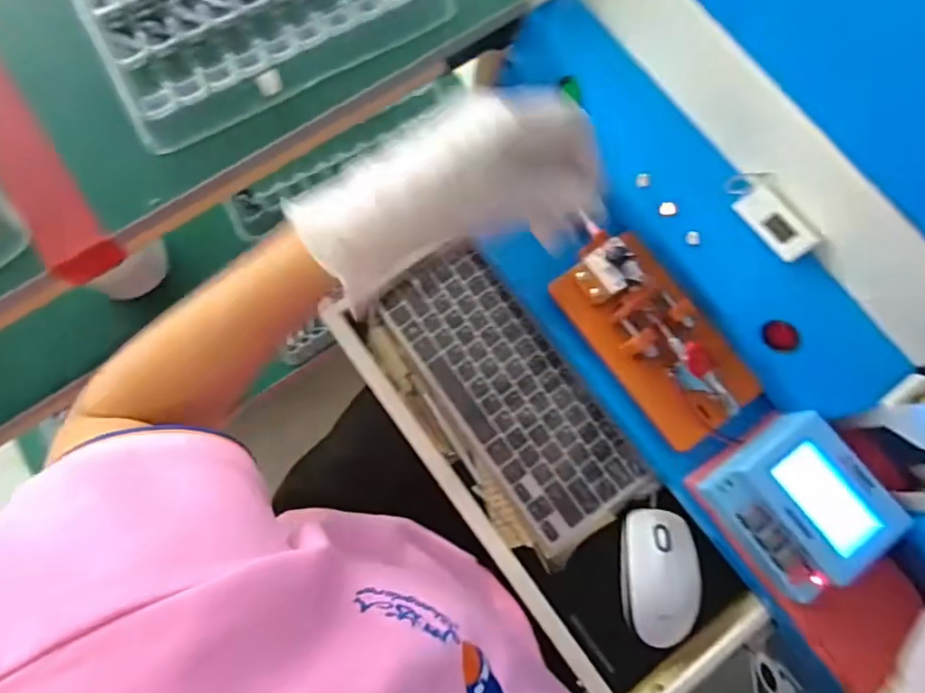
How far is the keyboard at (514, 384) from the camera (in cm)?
54.2
